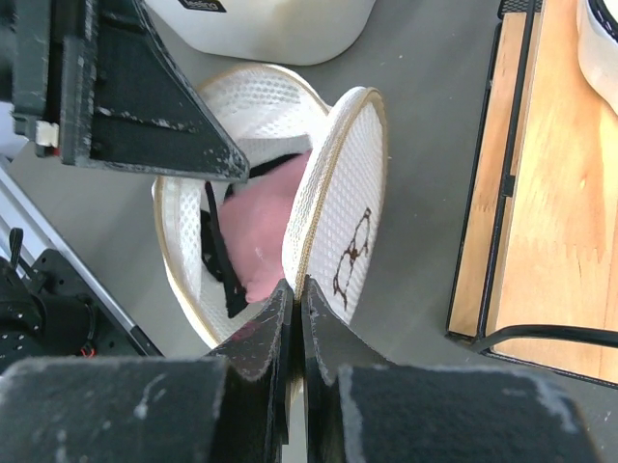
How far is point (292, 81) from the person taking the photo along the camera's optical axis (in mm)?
211

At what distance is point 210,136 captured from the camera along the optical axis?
0.186 m

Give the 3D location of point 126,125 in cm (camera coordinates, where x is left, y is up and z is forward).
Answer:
(7.9, 4.8, 16.4)

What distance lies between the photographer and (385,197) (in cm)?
34.4

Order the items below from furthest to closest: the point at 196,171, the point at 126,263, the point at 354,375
the point at 126,263 > the point at 196,171 > the point at 354,375

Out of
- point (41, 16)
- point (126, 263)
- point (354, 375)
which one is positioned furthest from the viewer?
point (126, 263)

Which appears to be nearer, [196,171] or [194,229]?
[196,171]

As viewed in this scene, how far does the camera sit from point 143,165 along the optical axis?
17.1 cm

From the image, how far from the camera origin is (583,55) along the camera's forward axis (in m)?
0.150

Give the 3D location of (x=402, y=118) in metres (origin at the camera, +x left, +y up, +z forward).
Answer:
(-0.088, 0.110, 0.356)

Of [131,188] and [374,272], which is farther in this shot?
[131,188]

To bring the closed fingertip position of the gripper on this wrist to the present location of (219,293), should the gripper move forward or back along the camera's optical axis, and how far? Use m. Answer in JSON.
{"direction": "forward", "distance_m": 0.074}

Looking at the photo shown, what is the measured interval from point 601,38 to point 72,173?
51.0 centimetres

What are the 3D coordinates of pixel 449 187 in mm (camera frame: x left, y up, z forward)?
(-123, 41, 330)

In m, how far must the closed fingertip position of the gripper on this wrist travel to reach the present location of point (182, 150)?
0.088

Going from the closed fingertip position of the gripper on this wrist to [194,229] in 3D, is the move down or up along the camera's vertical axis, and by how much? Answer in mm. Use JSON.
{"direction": "up", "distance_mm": 23}

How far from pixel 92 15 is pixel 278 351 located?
147 mm

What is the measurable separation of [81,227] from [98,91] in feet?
1.102

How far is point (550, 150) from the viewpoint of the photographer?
15.7cm

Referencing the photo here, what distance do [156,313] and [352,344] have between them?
13.55 inches

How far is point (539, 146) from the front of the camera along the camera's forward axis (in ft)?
0.521

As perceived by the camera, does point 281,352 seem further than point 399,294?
No

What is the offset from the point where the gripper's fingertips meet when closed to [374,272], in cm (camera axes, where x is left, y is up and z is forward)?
(-6.1, -1.3, 18.3)

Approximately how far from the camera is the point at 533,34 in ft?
0.582

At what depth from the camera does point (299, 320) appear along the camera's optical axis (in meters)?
0.100

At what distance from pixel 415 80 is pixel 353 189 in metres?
0.238

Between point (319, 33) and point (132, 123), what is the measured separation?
236mm
